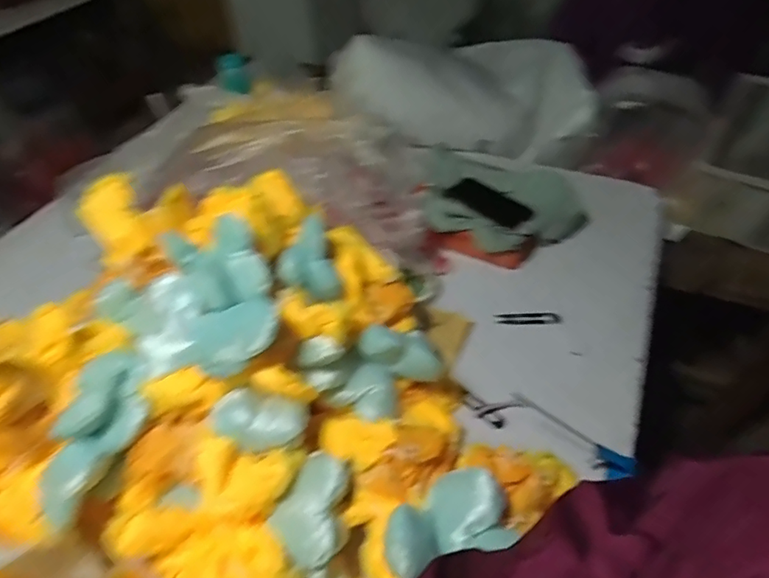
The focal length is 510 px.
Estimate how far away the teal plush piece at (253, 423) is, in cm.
59.2
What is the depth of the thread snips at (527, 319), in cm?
84.3
